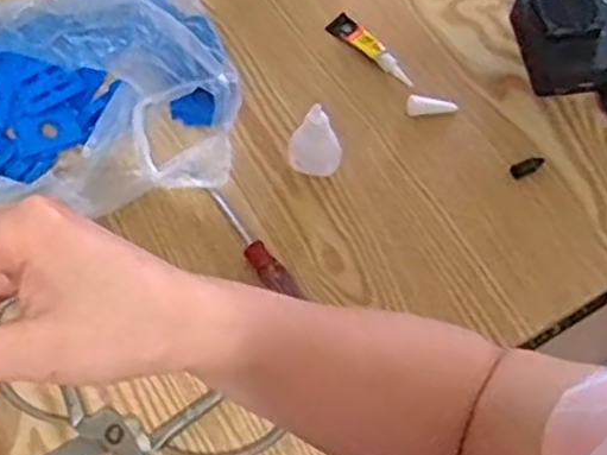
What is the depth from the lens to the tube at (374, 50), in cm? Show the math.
Opposite edges: (328, 23), (413, 82)
Physical size parallel to the image plane ~ 7.7 cm
Size in the image = sqrt((413 - 328)**2 + (82 - 23)**2) = 103 px
Focal length ~ 830 px
Depth = focal length * physical size / size in the image = 830 * 7.7 / 103 = 62.0 cm
